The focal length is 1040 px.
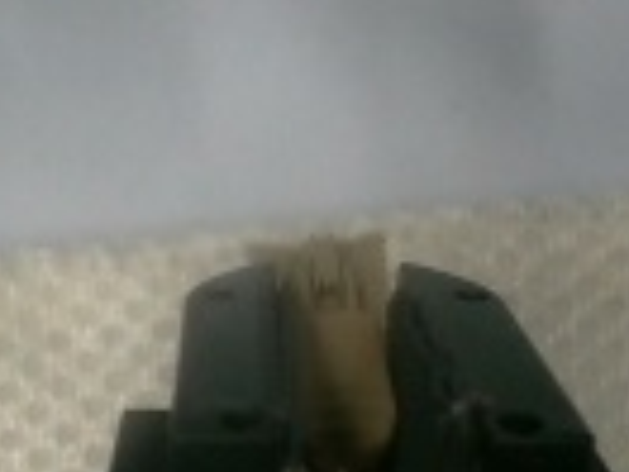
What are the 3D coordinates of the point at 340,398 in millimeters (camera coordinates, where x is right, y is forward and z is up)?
(2, 91, -14)

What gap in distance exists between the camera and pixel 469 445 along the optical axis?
0.231 ft

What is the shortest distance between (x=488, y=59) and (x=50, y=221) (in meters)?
0.06

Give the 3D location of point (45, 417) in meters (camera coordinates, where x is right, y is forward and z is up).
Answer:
(-0.032, 0.121, -0.022)

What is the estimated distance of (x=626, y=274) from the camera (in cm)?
12.9

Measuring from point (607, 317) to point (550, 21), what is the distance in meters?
0.04

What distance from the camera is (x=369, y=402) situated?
9.1 centimetres

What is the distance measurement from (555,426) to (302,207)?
2.57 inches

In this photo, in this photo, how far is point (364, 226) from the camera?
0.429 ft

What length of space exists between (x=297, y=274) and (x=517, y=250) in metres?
0.04

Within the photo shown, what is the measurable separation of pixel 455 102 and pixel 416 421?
2.44 inches

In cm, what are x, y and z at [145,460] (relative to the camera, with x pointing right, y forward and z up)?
(-1.2, 7.4, -1.6)

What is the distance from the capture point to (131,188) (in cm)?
13.0

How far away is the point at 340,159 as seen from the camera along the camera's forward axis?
133mm

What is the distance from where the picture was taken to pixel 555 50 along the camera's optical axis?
5.42 inches

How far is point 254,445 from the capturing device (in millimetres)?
70

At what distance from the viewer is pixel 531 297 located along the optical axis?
0.419 feet

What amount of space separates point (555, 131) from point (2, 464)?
0.08 metres
